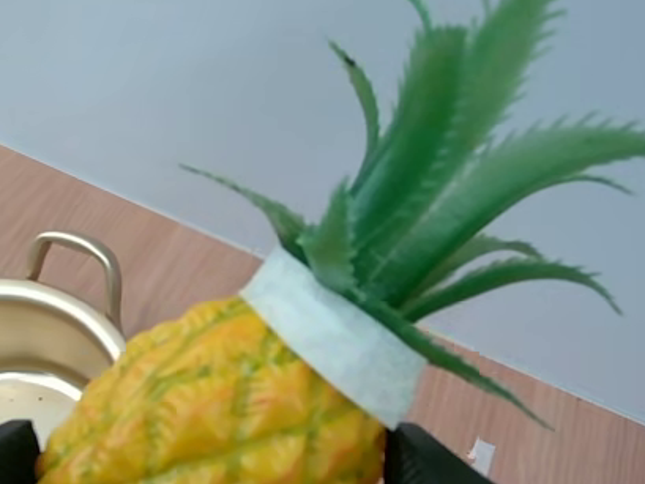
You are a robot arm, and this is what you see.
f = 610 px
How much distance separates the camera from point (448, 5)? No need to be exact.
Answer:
25 cm
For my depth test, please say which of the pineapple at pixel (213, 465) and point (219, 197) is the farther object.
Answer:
Point (219, 197)
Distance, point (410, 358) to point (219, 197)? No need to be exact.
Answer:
31 cm
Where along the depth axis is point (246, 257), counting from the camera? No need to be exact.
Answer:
43 cm
